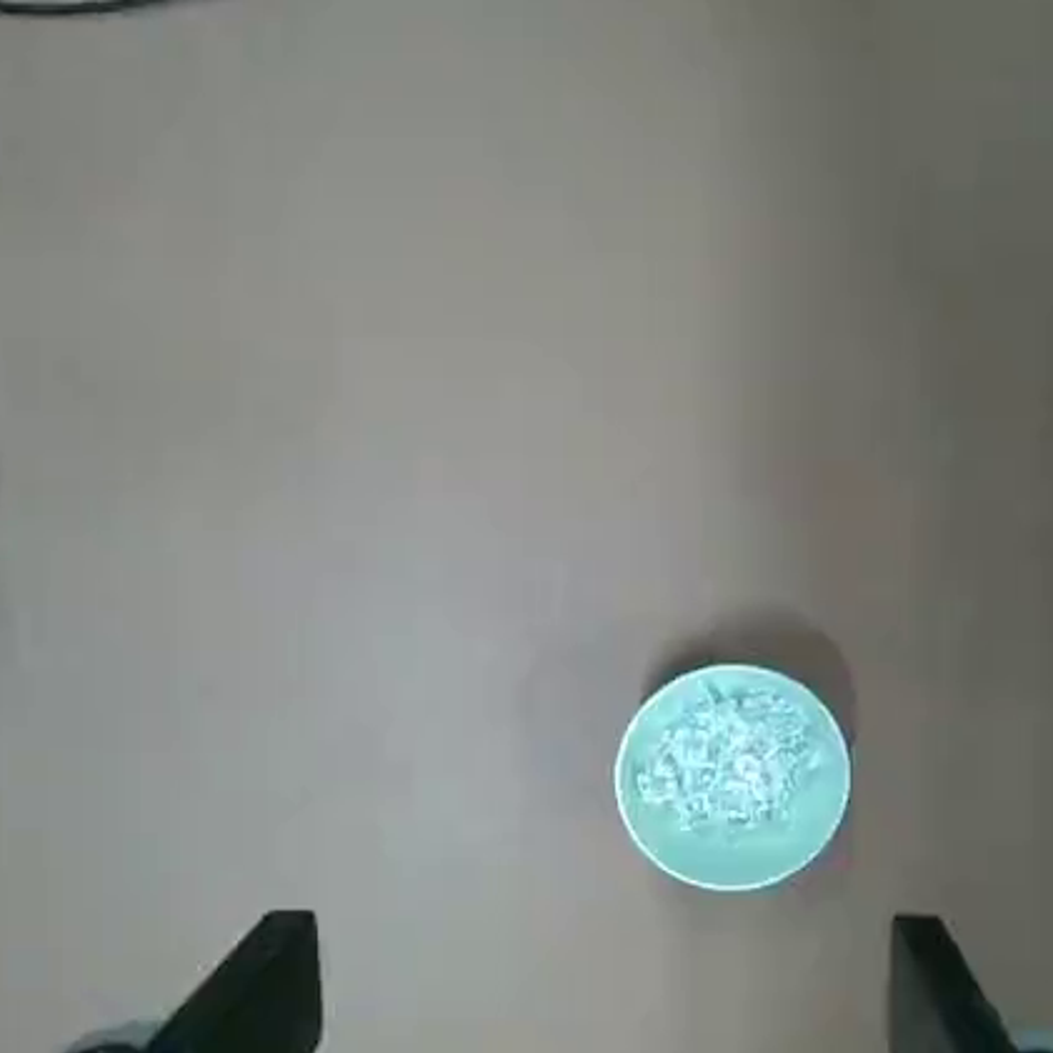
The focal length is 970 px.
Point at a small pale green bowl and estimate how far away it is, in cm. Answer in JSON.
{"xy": [749, 861], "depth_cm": 58.9}
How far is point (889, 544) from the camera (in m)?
0.590
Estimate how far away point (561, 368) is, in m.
0.575
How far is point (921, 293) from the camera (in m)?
0.570
